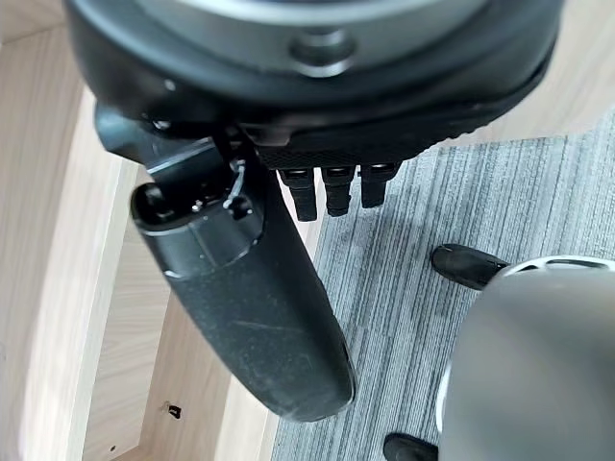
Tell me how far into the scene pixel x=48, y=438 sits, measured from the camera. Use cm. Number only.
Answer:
27.1
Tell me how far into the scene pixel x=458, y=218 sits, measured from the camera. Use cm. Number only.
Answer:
55.2
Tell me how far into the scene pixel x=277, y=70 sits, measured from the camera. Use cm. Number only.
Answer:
4.5
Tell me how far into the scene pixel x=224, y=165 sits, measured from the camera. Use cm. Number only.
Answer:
6.1
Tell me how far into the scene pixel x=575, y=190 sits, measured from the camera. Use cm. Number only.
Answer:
49.2
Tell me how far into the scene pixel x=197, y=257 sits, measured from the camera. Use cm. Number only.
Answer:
6.2
